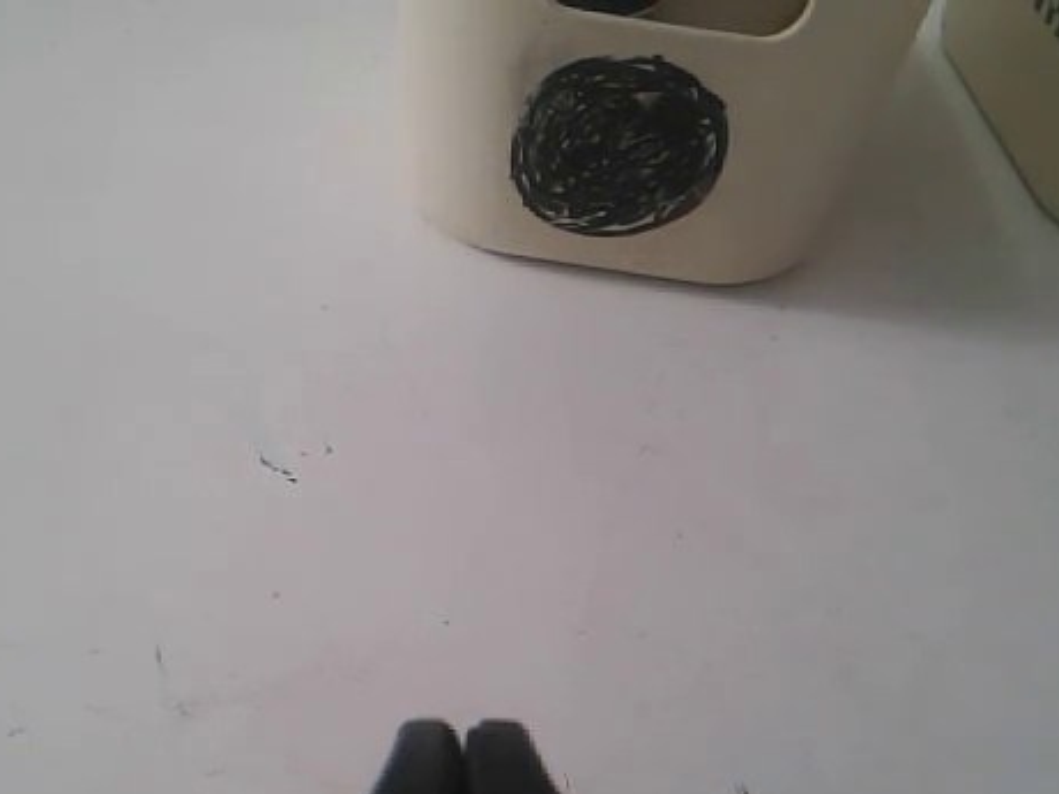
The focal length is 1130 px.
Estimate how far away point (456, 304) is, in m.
0.309
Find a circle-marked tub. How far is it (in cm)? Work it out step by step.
Pixel: (473, 164)
Edge pixels: (415, 142), (857, 142)
Apparent span = 857 − 415 = 442 px
Real span ≈ 10.9 cm
Distance = focal length × real span ÷ apparent span = 1130 × 10.9 ÷ 442 = 27.9 cm
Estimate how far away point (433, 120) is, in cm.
28.6
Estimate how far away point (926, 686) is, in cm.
23.7
